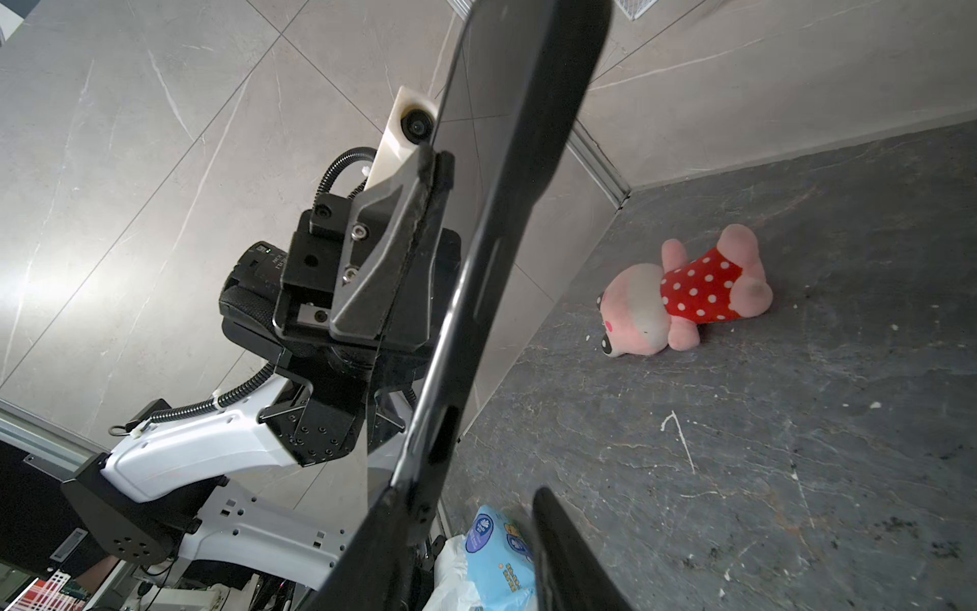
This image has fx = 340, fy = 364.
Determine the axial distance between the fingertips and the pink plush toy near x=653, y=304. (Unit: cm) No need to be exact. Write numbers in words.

thirty-one centimetres

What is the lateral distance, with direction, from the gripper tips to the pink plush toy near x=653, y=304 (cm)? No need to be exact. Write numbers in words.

right twenty-two centimetres

